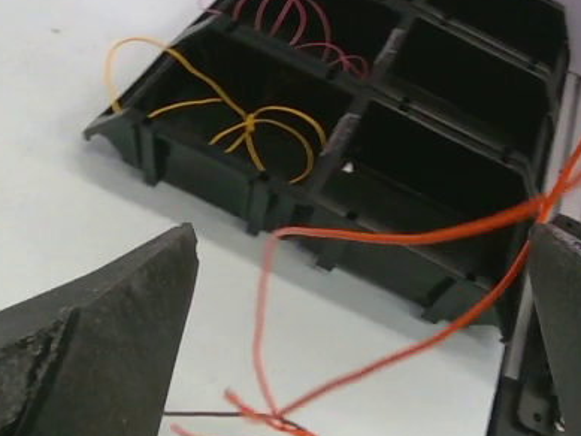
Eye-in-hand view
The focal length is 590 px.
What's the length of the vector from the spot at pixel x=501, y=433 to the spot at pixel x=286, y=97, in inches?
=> ~12 inches
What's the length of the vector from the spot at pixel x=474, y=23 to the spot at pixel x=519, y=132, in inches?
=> ~6 inches
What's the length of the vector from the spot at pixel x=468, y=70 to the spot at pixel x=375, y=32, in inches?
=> ~4 inches
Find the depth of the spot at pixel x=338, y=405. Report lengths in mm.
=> About 404 millimeters from the camera.
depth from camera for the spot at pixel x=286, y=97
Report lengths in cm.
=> About 49 centimeters.
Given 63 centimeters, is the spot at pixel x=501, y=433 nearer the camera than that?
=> yes
